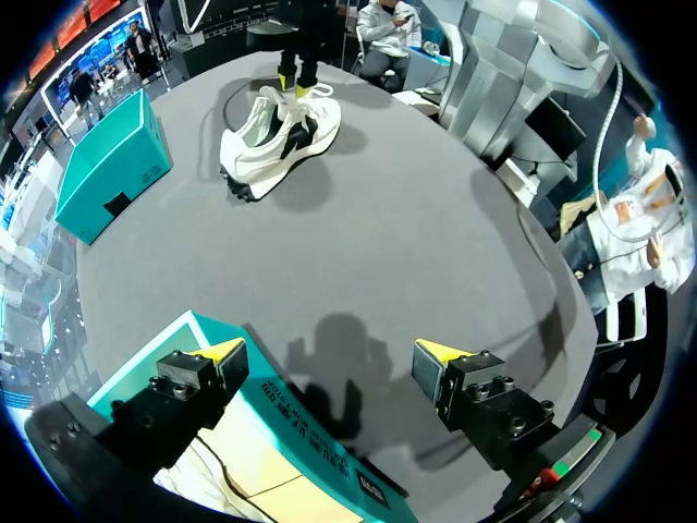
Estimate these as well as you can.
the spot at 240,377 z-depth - 0.096 m
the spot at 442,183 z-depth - 0.407 m
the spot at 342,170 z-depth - 0.397 m
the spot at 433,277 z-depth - 0.334 m
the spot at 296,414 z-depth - 0.206 m
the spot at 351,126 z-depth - 0.450 m
